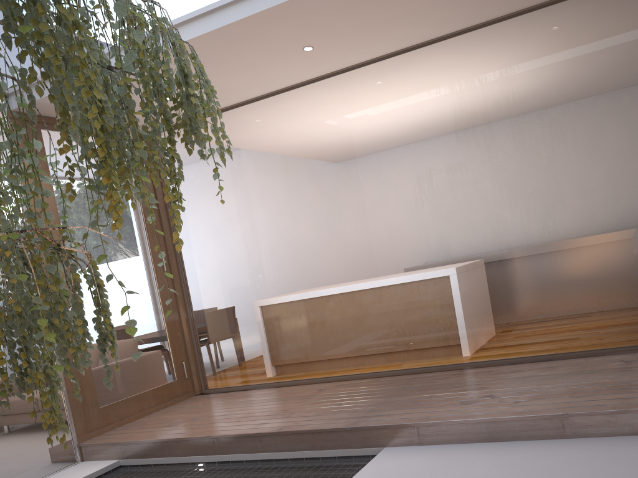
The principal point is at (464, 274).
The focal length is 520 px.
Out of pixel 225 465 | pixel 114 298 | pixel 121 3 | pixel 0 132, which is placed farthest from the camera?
pixel 114 298

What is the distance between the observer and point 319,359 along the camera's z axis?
4467mm

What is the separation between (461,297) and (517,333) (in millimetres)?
512

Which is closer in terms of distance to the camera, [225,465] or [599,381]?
[599,381]

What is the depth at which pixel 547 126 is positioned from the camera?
3.65m

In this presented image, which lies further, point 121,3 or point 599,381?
point 599,381

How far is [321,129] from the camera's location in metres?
4.22

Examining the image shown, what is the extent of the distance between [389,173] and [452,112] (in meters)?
0.67

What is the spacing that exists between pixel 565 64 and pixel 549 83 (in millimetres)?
154

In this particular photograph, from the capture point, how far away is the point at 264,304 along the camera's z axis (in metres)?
4.59

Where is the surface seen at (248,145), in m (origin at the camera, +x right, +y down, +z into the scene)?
(-1.87, -1.09, 4.46)

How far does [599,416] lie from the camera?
2.61m

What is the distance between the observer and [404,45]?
387 centimetres

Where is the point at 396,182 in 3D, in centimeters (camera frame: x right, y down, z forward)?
(-56, -72, 406)

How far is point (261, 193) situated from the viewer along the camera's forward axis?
447 centimetres

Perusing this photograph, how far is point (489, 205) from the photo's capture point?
385 cm

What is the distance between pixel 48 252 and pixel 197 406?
10.6ft

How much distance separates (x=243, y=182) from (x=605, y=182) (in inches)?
119

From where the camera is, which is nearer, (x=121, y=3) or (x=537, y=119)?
(x=121, y=3)

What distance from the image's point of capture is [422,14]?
134 inches

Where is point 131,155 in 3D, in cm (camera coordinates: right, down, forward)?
(-105, -37, 163)

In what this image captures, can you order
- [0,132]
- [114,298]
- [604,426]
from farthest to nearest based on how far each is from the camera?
[114,298] > [604,426] > [0,132]

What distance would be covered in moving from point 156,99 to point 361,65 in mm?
2780
